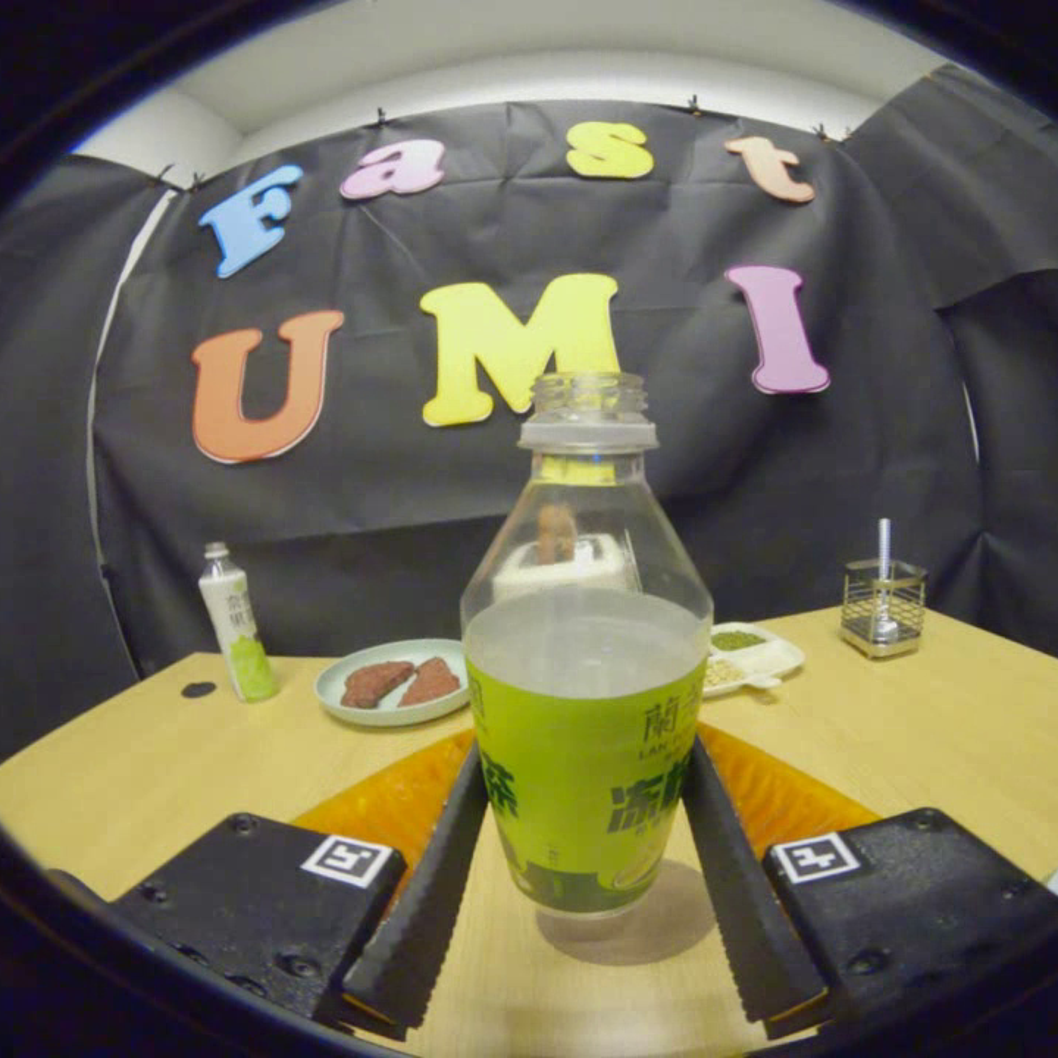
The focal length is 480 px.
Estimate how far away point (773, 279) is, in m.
0.654
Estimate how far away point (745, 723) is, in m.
0.349
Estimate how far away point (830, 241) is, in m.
0.645
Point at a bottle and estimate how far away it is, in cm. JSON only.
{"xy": [587, 607], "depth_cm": 9.5}
